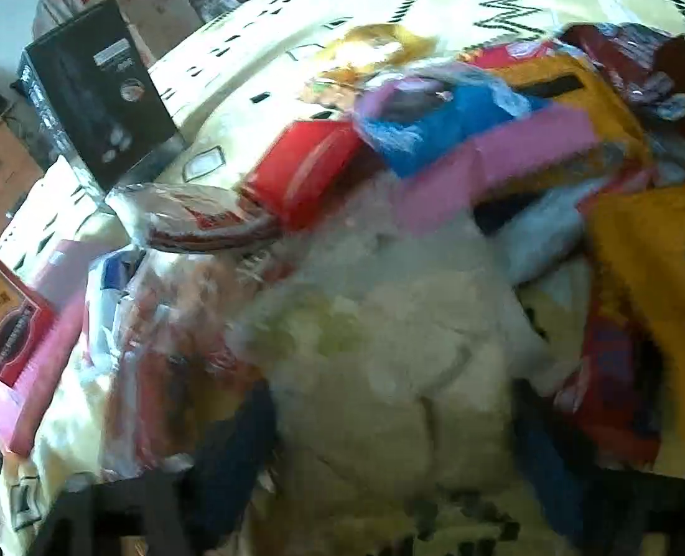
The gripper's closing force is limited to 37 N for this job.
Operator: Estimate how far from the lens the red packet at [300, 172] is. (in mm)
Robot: about 170 mm
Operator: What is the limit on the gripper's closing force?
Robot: 37 N
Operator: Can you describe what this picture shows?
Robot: A slightly blurry view from a gripper shows a pile of colourful packets and a black box spread over a pale yellow patterned cloth.
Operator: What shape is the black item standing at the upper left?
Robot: It is a rectangular box.
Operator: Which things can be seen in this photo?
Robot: There is a black box, a patterned pale yellow cloth, many colourful plastic packets, a clear bag with pale contents, and the dark jaws of a gripper.
